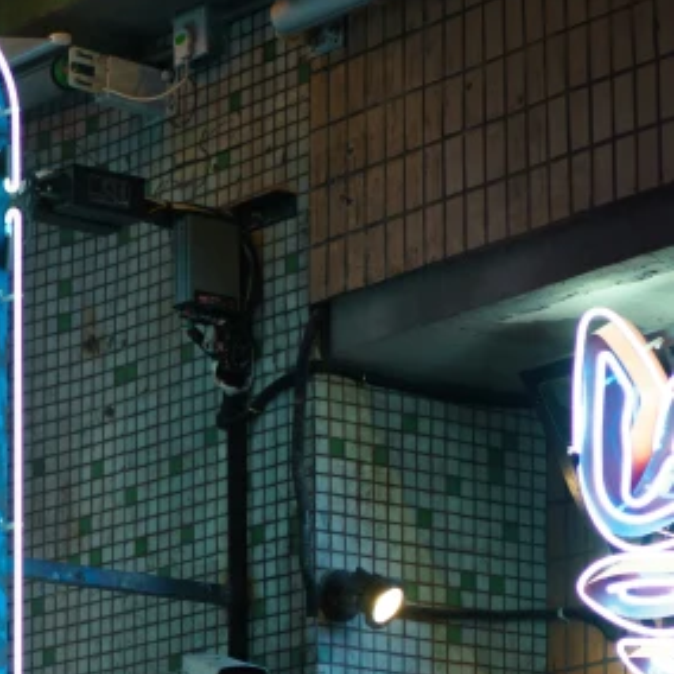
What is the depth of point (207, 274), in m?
7.73
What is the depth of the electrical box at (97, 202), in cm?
753.1
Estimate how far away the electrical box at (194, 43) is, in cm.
808.6
